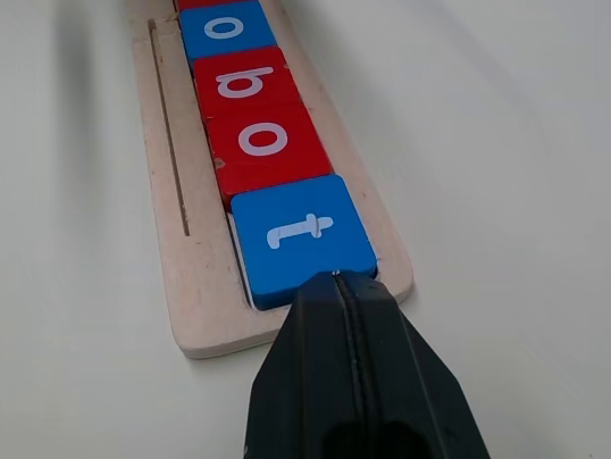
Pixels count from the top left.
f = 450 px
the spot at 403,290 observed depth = 11.4 centimeters.
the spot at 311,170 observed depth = 12.5 centimeters.
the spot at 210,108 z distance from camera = 14.1 centimeters.
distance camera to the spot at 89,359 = 10.7 centimeters.
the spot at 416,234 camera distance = 13.0 centimeters.
